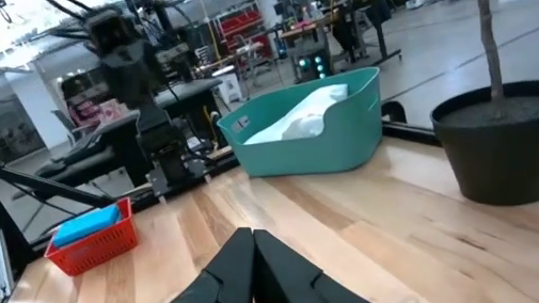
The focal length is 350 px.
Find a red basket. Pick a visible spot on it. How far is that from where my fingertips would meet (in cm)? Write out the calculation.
Where the fingertips would meet: at (253, 243), depth ≈ 10.9 cm
Red basket: at (83, 255), depth ≈ 57.3 cm
Forward = object depth - fingertip depth = 57.3 - 10.9 = 46.4 cm
Right of the fingertips ≈ -23.6 cm
Down from the fingertips ≈ 9.9 cm
Distance = sqrt(forward^2 + right^2 + down^2) = sqrt(46.4^2 + (-23.6)^2 + 9.9^2) = 53.0 cm
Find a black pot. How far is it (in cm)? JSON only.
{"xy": [503, 154], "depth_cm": 32.8}
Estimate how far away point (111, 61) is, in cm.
43.7
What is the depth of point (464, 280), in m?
0.300
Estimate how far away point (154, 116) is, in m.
0.689
